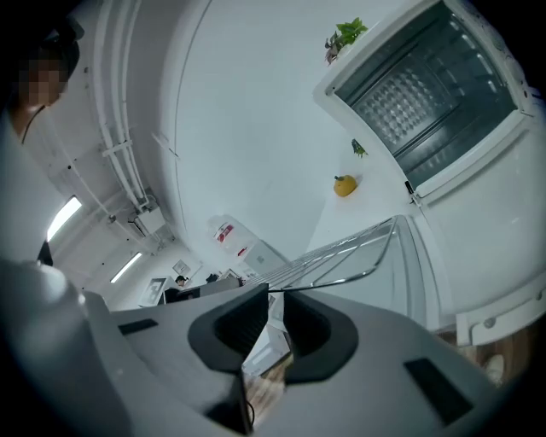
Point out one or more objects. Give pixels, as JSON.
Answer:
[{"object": "rack", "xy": [341, 255]}]

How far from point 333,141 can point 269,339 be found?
4.679 ft

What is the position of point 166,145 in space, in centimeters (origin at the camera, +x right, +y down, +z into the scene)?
(-126.6, -89.4, 109.9)

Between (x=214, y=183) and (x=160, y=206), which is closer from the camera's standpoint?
(x=214, y=183)

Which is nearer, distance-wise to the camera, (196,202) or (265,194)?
(265,194)

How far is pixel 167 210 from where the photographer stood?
269.9cm

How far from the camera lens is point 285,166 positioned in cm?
66.6

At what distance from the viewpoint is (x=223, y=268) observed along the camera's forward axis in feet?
9.51

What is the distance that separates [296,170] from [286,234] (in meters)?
0.52

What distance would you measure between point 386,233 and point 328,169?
1.503 feet

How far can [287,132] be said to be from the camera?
1.802 ft

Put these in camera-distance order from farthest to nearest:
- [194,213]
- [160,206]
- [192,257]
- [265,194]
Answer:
[192,257] → [160,206] → [194,213] → [265,194]

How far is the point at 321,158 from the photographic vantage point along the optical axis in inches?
21.72

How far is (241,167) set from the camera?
82.0cm

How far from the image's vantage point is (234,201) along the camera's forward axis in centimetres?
109.2

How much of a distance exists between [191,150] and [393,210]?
1400 mm

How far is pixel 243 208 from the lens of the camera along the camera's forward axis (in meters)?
1.08

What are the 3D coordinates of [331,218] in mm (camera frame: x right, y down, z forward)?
(217, -16, 476)
